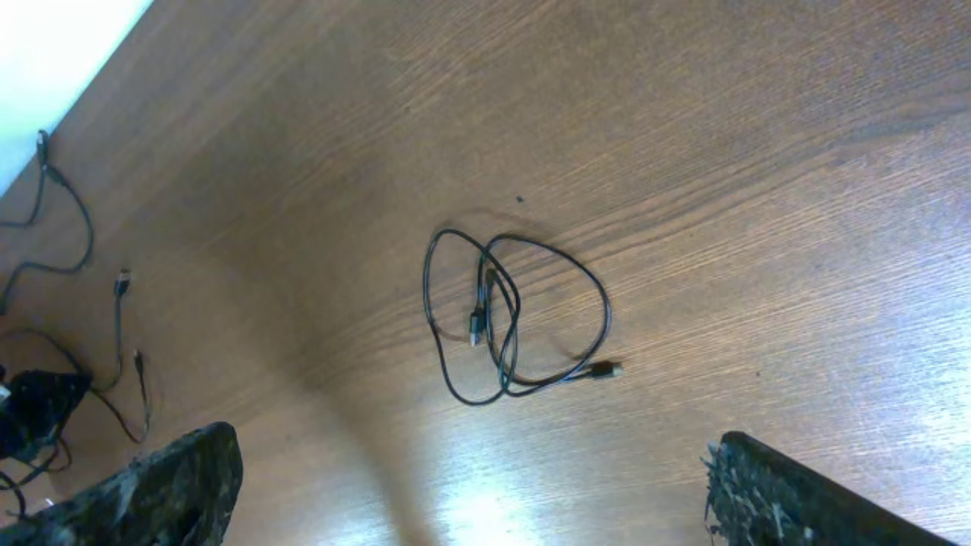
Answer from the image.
If the end effector travels 100 mm straight along where it's pointed, does it stop short of the coil seen at <516, 317>?

Yep.

Does the end effector have to travel left to line up with the coil seen at <516, 317>?

Nope.

